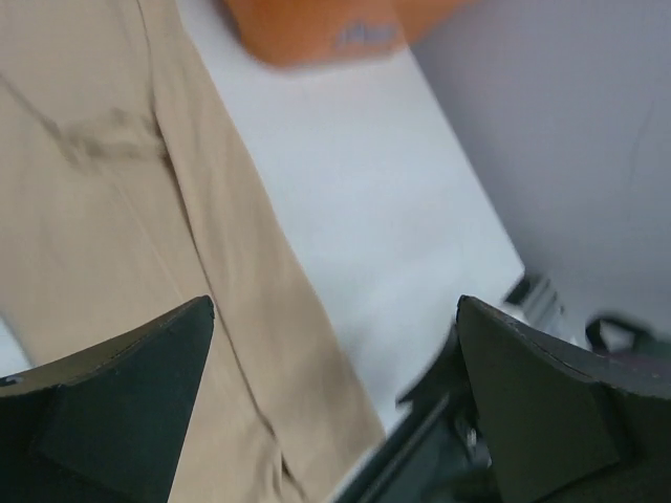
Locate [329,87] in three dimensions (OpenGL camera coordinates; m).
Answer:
(-0.006, 0.238, -0.580)

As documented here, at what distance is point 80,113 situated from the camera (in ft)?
1.235

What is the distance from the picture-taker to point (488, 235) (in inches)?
27.71

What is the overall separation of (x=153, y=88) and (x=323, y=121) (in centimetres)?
21.4

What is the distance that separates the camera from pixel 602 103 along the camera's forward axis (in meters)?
0.624

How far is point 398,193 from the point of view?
602 mm

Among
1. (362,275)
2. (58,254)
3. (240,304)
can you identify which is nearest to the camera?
(58,254)

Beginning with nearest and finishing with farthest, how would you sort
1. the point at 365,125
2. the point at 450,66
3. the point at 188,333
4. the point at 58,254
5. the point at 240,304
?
the point at 188,333 < the point at 58,254 < the point at 240,304 < the point at 365,125 < the point at 450,66

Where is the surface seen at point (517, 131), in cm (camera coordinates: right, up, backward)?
(32.1, 22.2, -72.3)

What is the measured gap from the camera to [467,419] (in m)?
0.549

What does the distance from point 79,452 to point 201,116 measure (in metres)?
0.429

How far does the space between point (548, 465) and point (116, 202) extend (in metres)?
0.386

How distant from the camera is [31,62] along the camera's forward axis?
0.366 m

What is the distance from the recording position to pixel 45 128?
0.357 metres

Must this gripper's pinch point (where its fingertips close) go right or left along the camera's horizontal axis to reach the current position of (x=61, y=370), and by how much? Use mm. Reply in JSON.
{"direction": "left", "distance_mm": 53}

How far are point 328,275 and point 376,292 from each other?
0.242 ft

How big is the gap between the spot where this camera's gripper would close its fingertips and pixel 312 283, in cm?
32.2

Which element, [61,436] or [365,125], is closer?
[61,436]

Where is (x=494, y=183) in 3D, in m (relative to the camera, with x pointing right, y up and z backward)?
(0.305, 0.142, -0.788)

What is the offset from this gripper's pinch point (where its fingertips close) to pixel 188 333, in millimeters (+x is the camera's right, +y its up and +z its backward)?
(-43, -6, 23)

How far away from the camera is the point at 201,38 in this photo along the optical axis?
1.575 ft

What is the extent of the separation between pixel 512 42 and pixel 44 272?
72.1 centimetres

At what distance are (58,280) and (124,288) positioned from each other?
0.049 metres

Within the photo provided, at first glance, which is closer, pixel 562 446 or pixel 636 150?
pixel 562 446

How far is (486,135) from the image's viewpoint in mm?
761

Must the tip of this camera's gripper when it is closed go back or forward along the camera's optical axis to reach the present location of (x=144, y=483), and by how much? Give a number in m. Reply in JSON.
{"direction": "back", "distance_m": 0.051}

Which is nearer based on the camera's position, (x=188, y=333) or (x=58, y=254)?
(x=188, y=333)
